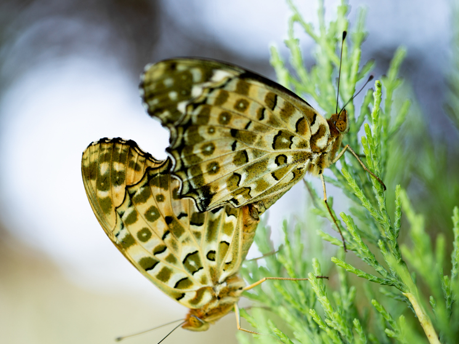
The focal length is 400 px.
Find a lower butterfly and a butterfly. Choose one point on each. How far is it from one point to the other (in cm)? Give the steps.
Lower butterfly: pixel (169, 230), depth ~ 7.7 cm
Butterfly: pixel (238, 133), depth ~ 7.5 cm
Offset across the image ~ 2.2 cm
Depth offset = 7.7 - 7.5 = 0.2 cm
Total distance = sqrt(offset across the image**2 + depth offset**2) = sqrt(2.2**2 + 0.2**2) = 2.2 cm
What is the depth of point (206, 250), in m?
0.076
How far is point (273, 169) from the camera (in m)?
0.076
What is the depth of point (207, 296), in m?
0.076
